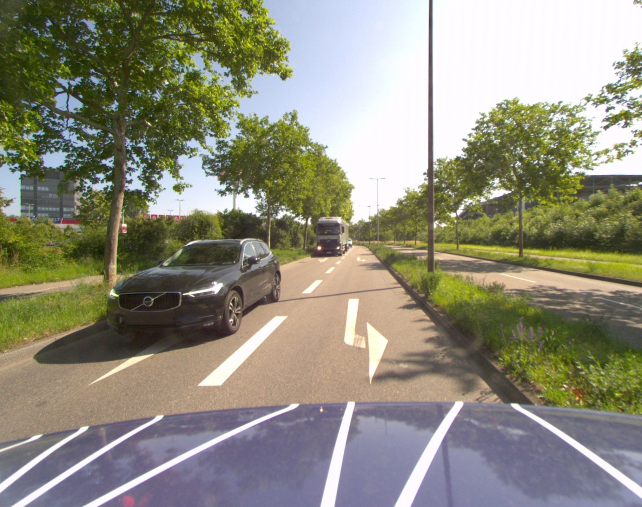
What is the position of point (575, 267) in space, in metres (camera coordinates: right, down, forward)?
(12.63, 0.72, 14.66)

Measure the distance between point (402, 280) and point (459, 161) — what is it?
14.4 meters

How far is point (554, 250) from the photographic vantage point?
31.0 m

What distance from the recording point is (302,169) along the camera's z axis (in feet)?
69.2

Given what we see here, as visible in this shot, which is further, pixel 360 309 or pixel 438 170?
pixel 438 170

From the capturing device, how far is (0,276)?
512 inches

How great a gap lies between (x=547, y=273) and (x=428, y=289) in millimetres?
11939

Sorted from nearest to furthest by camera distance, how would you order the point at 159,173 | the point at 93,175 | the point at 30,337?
the point at 30,337
the point at 159,173
the point at 93,175

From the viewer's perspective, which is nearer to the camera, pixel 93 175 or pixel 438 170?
pixel 93 175

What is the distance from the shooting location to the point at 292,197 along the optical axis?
2466 centimetres

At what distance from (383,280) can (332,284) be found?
6.90 feet

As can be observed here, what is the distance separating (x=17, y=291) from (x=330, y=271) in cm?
1233

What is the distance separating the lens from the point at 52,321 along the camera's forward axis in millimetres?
6341

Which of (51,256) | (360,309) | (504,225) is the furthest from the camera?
(504,225)

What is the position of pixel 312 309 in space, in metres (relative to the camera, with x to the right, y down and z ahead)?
(-0.15, 1.36, 7.85)

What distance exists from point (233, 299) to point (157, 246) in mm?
20719

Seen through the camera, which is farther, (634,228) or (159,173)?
(634,228)

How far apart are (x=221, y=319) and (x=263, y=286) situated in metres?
2.08

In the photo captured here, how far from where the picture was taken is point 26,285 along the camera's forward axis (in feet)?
43.7

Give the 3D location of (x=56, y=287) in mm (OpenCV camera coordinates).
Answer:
(-9970, 1279, 13306)

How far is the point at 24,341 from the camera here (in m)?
5.21

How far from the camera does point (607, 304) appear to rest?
7.78 m

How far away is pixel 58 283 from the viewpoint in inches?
574
